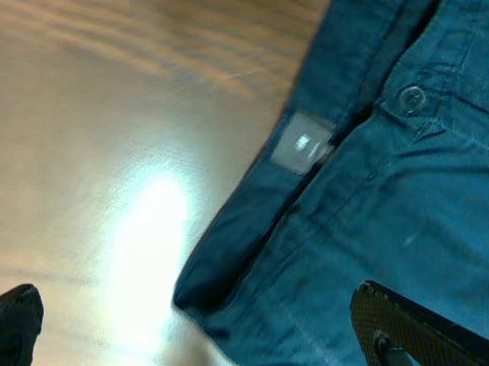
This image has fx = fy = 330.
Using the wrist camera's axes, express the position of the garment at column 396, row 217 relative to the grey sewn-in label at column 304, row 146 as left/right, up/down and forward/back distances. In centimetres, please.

7.6 centimetres to the right; 5.2 centimetres down; 1.4 centimetres forward.

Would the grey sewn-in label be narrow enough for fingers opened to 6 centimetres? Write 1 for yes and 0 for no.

1

